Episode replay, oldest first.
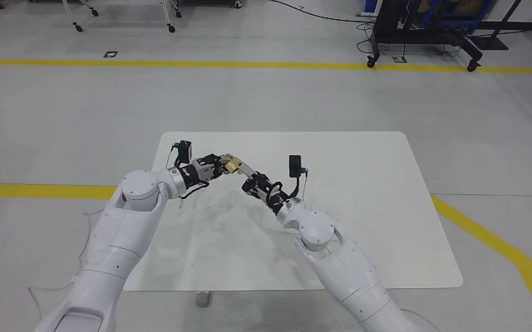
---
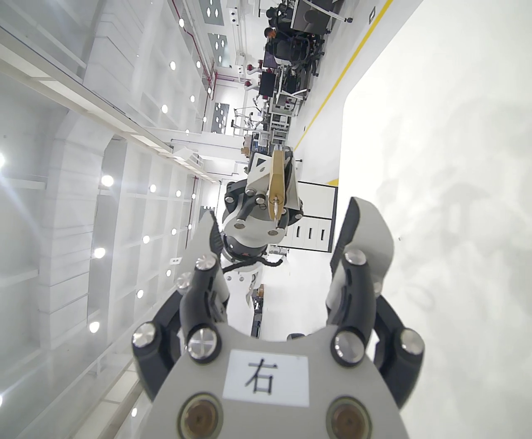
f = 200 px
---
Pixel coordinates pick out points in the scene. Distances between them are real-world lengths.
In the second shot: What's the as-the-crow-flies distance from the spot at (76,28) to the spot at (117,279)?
Straight line: 507 centimeters.
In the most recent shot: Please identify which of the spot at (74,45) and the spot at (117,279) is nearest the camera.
Closer: the spot at (74,45)
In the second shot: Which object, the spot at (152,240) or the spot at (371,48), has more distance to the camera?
The spot at (152,240) is the farther one.
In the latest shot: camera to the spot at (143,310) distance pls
Roughly 528 centimeters from the viewpoint.
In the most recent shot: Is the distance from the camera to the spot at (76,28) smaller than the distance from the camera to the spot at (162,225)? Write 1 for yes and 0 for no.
1
